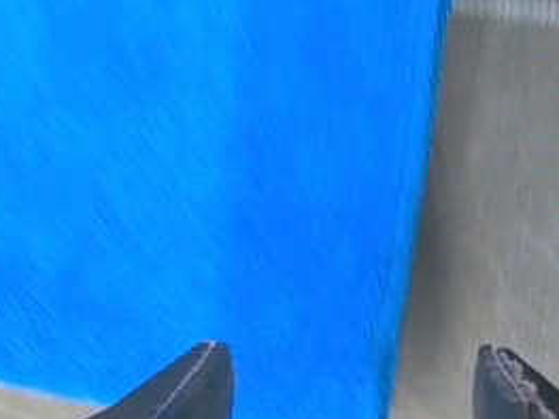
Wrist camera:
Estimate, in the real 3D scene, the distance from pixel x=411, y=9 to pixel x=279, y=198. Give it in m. 0.050 meters.
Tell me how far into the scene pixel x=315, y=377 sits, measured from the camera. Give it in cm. 19.7 centimeters.
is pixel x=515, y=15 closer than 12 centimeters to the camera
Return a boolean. False
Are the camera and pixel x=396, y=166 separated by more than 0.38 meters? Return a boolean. False
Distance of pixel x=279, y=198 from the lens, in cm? 19.0 centimeters.
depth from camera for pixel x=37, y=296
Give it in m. 0.206 meters.
